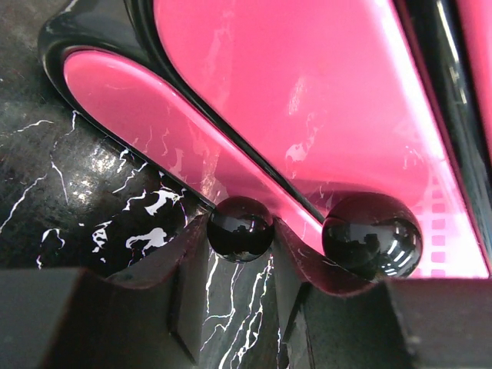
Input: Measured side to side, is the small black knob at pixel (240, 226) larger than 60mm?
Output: nope
